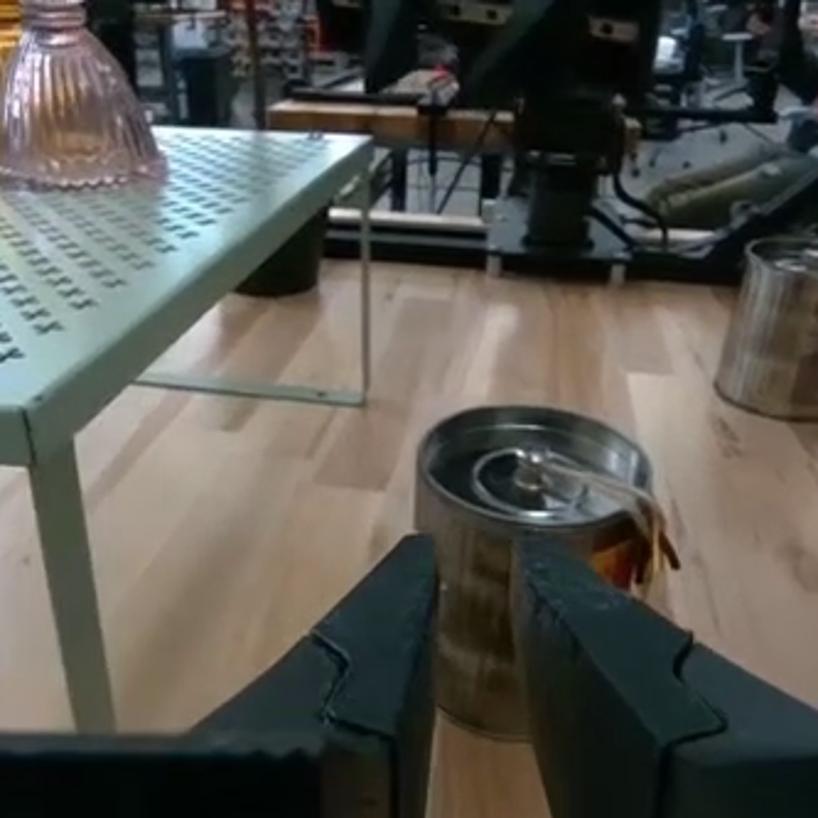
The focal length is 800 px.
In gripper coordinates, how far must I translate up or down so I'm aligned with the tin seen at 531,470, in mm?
down by 40 mm
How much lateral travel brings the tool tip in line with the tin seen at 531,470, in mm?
right by 31 mm
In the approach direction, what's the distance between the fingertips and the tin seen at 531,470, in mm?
147 mm
